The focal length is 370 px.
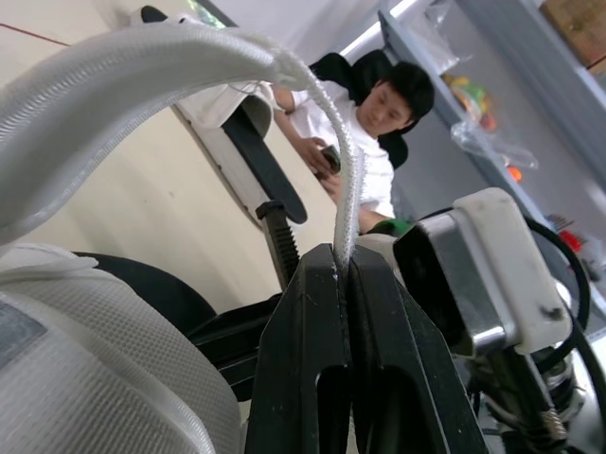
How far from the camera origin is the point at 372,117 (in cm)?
121.2

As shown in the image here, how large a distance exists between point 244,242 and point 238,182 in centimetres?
6.1

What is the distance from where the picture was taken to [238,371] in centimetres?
12.7

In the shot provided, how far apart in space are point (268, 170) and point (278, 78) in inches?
10.93

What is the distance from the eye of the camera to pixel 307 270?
75 mm

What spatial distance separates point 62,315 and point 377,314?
0.067m

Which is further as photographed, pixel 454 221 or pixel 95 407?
pixel 454 221

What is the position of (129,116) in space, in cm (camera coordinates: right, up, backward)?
(-3.7, 2.4, -7.9)

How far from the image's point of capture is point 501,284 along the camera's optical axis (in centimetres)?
10.2

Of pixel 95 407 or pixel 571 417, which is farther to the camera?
pixel 571 417

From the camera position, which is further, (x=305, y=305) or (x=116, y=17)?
(x=116, y=17)

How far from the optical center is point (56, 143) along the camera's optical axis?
7.3 centimetres

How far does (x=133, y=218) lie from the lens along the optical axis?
0.690 feet

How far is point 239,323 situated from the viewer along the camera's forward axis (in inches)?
5.16

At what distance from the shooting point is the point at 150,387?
79 mm

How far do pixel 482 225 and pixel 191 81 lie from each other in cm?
8.5

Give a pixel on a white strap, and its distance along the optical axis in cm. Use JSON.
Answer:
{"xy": [190, 52], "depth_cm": 7.0}

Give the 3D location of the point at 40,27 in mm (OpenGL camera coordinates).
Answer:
(-170, 129, -239)
